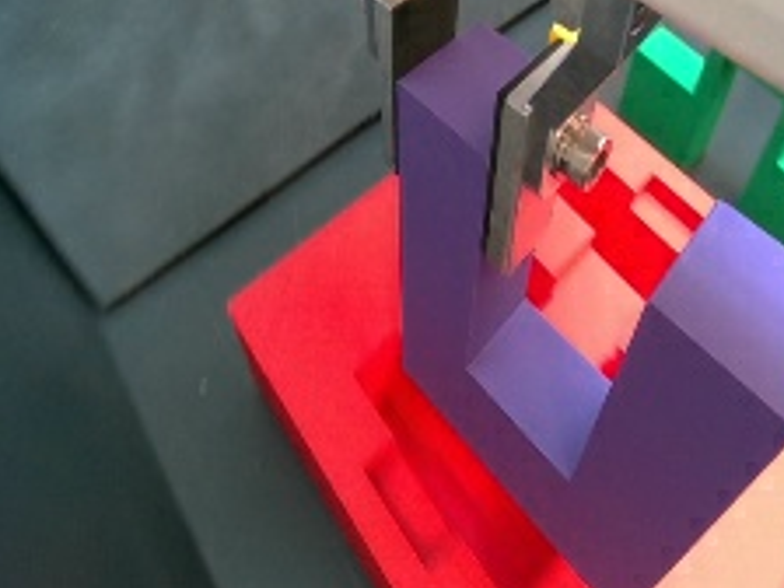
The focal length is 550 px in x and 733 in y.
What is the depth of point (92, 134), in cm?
31.6
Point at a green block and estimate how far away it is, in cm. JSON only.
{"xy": [677, 96], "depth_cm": 36.4}
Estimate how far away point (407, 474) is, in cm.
24.4
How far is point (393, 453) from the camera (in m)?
0.245
